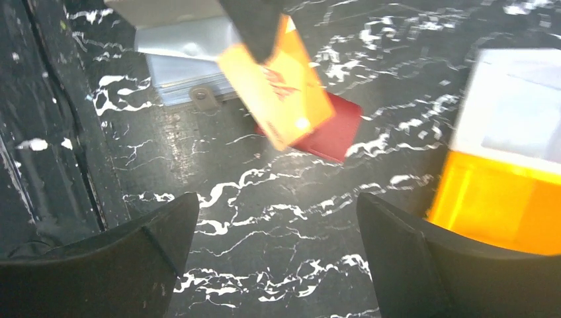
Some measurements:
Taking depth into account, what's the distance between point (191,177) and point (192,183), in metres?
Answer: 0.007 meters
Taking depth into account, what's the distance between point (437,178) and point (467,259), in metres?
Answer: 0.364 meters
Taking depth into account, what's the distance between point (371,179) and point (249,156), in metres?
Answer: 0.160 meters
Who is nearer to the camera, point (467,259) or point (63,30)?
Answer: point (467,259)
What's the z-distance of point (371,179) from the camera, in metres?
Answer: 0.370 meters
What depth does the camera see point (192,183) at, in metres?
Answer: 0.339 meters
